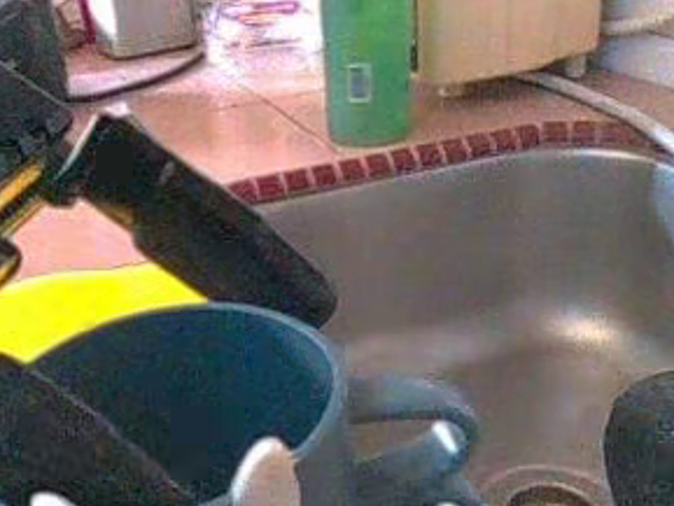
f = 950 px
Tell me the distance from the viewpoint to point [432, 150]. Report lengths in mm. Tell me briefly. Along the camera's viewing axis, point [432, 150] is 651 mm out.
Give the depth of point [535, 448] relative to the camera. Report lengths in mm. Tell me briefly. Looking through the camera, point [535, 448] is about 602 mm away.
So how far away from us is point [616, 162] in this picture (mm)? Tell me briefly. The camera sees point [616, 162] at a depth of 641 mm.
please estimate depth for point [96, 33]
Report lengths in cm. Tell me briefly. The distance between the lens and point [96, 33] is 98.2 cm.
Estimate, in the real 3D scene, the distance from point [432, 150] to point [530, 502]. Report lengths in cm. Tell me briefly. Measured in 3D, the distance from point [432, 150] to point [530, 502] is 24.1 cm.
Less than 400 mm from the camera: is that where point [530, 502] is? Nope
